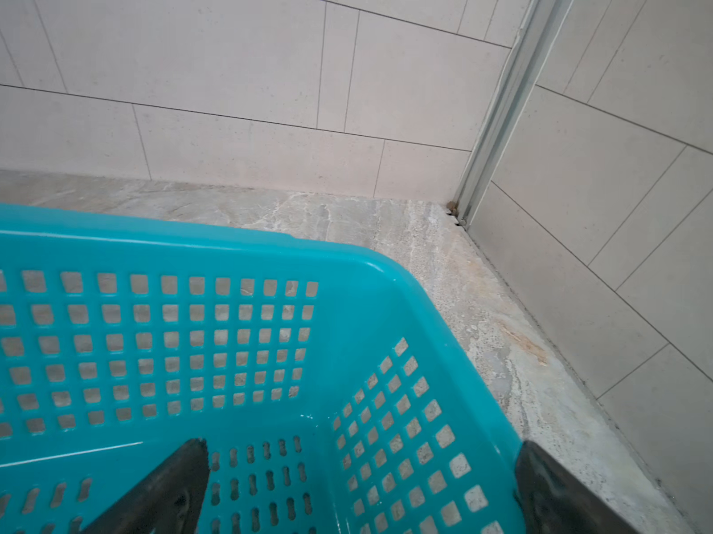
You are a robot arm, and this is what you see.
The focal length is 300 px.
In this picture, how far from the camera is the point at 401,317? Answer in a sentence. The picture puts the point at 401,317 at a depth of 17.7 cm.
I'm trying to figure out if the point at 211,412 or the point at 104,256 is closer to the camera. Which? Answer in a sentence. Depth-wise, of the point at 211,412 and the point at 104,256, the nearer is the point at 104,256.
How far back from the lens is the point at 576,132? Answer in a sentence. In camera coordinates, the point at 576,132 has a depth of 35.5 cm.
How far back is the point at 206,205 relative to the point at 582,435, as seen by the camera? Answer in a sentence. Behind the point at 582,435, at a greater camera distance, sits the point at 206,205, by 16.4 cm.
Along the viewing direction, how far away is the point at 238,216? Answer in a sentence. The depth of the point at 238,216 is 40.9 cm.
